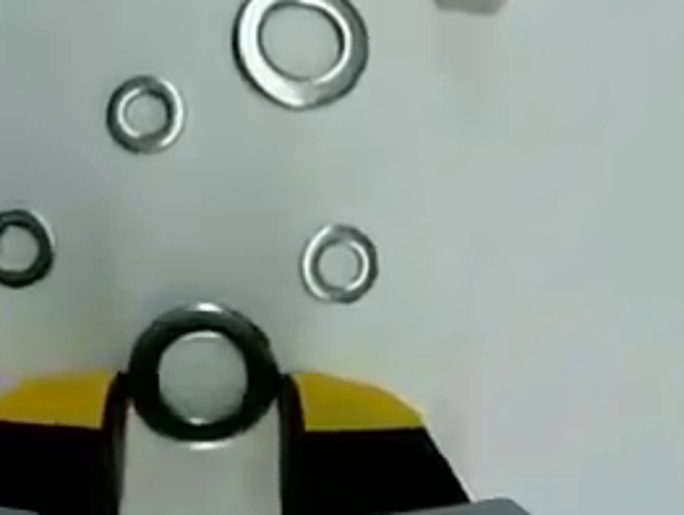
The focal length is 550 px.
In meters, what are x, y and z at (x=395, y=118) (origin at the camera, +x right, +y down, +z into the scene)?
(0.015, -0.036, 0.144)

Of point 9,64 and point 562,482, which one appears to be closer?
point 9,64

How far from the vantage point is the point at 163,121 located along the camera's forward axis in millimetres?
128

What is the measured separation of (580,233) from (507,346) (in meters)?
0.041

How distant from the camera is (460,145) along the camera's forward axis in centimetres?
14.9

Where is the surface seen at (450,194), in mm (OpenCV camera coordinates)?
(30, -16, 148)

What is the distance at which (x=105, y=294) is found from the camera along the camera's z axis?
0.124m

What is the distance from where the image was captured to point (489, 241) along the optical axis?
151 mm

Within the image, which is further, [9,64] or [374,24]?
[374,24]

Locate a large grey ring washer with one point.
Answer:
(204, 320)

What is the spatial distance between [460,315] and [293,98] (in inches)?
2.86

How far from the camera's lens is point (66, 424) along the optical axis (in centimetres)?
8.3

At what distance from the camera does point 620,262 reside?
6.49 inches

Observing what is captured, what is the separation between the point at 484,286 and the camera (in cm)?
15.1

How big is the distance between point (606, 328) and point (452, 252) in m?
0.064

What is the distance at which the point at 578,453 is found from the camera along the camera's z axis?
0.528ft

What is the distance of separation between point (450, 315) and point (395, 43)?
7.4 cm
